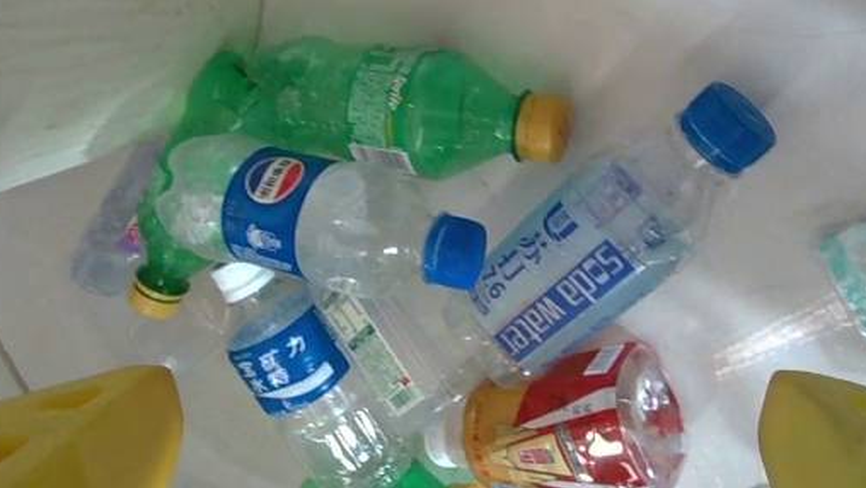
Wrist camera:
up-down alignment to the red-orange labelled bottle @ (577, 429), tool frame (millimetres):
158 down
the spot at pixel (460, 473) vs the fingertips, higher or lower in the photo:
lower
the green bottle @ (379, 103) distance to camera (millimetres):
296
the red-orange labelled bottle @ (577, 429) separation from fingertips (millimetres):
214
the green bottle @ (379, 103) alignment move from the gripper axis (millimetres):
40 left / 38 down
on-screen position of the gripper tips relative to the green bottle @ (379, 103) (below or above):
below
